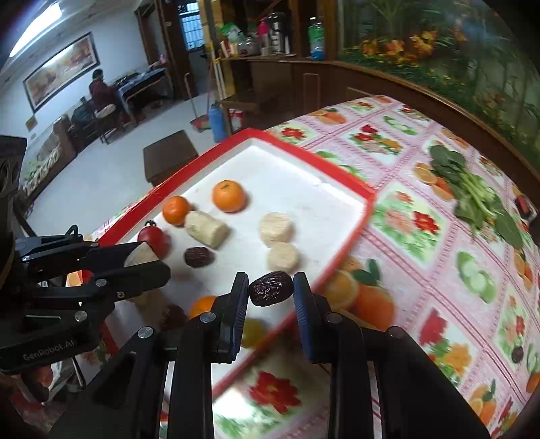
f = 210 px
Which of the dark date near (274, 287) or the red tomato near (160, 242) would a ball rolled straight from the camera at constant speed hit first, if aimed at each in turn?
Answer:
the dark date
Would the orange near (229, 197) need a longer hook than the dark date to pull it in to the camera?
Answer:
yes
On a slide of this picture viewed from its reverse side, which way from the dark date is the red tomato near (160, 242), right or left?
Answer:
right
